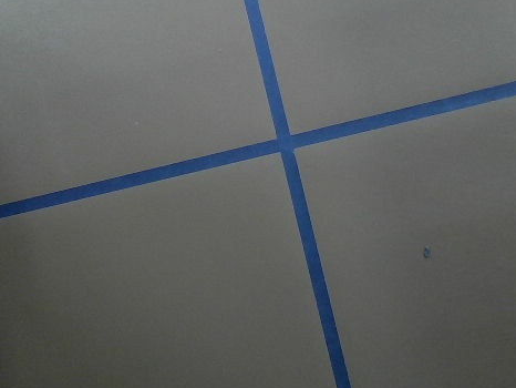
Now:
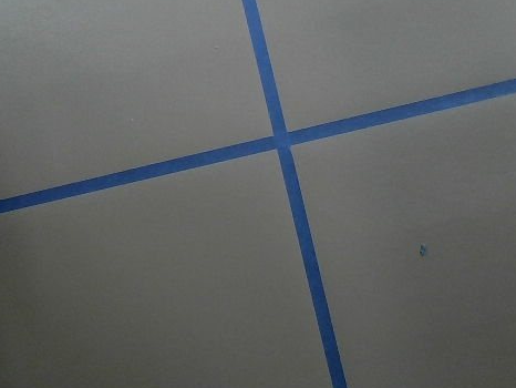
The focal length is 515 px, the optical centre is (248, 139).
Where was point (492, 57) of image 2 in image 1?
[495, 59]
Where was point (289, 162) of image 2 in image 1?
[292, 165]
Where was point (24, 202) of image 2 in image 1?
[30, 205]
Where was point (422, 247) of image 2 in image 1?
[425, 249]
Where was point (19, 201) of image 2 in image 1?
[24, 204]
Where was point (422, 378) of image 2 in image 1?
[426, 380]
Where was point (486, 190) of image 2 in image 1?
[490, 192]
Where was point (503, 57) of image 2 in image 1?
[506, 59]
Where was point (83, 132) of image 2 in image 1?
[88, 136]
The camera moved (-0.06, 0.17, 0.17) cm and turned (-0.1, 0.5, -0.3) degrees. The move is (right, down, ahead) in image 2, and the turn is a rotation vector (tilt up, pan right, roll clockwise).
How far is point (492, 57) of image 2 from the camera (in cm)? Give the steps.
Same point in image 1: (495, 59)
Lens distortion: small
Corrected for the turn = (495, 59) rotated by (0.1, -0.5, 0.3) degrees = (490, 60)
Shift in y = 60 - 57 = 3 px, too small to triangulate
Depth ≈ 36.6 cm
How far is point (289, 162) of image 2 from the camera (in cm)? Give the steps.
Same point in image 1: (292, 165)
Lens distortion: small
Corrected for the turn = (292, 165) rotated by (0.1, -0.5, 0.3) degrees = (287, 164)
Shift in x = 287 - 289 = -2 px, too small to triangulate
Depth ≈ 37.7 cm
